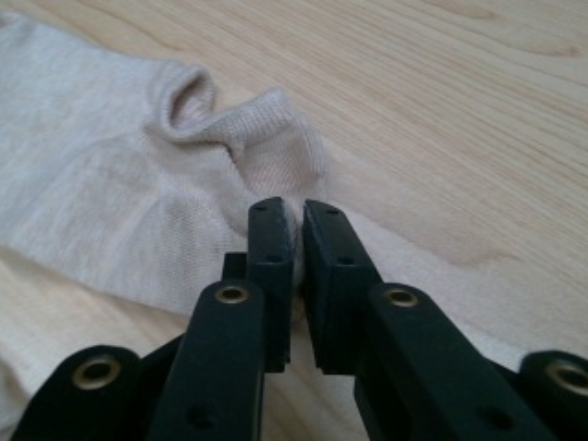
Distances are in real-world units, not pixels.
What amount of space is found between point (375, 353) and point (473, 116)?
10.4 cm

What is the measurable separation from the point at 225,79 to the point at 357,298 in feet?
0.335

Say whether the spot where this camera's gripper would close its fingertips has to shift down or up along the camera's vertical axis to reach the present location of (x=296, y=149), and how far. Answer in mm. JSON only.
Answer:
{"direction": "up", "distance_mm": 28}

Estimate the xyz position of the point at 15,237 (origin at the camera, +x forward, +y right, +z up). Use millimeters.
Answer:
(94, -70, -4)

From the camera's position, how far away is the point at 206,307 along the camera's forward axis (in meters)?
0.067

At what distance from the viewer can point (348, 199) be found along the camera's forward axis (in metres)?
0.121

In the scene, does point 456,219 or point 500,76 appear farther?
point 500,76

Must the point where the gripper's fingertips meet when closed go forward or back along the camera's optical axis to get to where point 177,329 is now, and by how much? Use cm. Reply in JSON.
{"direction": "back", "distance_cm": 2.4}

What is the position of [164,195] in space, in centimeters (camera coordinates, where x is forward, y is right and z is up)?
(10.0, -3.3, 0.6)

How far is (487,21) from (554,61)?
30 millimetres

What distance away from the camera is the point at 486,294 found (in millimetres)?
113

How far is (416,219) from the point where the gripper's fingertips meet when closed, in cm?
3.9

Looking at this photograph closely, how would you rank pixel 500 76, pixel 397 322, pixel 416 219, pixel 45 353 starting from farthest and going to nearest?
pixel 500 76, pixel 416 219, pixel 45 353, pixel 397 322

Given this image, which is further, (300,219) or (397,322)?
(300,219)

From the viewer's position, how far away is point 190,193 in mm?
100

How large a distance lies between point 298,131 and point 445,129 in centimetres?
5.7

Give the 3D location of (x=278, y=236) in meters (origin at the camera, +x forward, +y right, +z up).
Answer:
(0.085, -0.004, -0.003)

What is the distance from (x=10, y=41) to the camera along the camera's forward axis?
130mm

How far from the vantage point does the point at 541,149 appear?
0.138m

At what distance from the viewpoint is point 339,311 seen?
77 mm

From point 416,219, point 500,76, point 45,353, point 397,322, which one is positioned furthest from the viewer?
point 500,76

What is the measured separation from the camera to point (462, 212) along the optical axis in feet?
0.409

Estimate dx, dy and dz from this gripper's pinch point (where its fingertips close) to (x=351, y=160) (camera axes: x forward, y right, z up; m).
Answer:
(0.019, 0.019, 0.028)

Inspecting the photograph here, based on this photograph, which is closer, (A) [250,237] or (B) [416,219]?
(A) [250,237]

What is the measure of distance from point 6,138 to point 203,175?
2.43 inches

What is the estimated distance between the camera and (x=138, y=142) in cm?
10.9

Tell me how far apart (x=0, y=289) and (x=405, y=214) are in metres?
0.119
